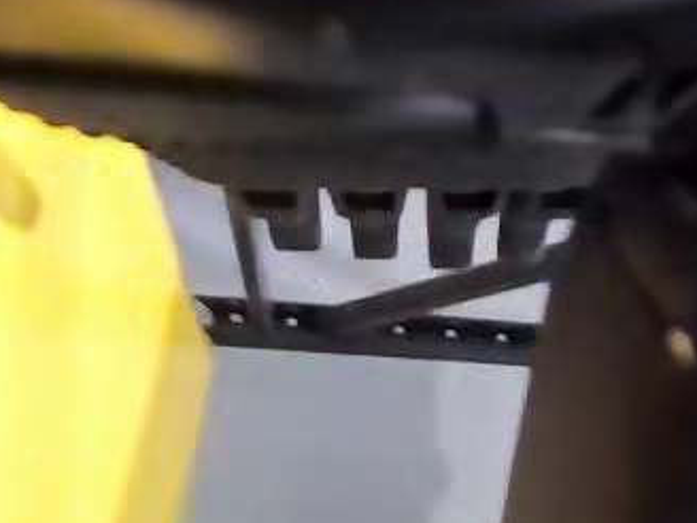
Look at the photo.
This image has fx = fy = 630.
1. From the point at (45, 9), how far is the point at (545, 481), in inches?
2.3 inches
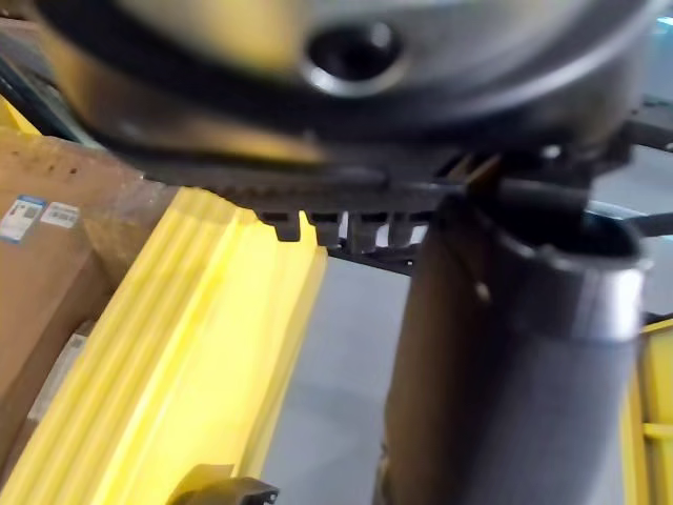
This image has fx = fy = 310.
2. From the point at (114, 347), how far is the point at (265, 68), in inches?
7.0 inches
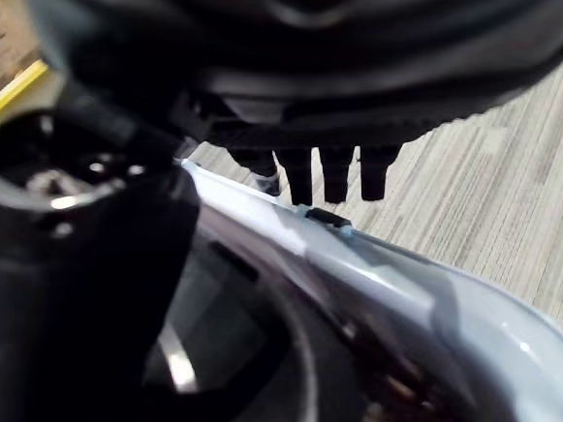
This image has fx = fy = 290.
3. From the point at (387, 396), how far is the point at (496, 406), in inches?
1.1 inches
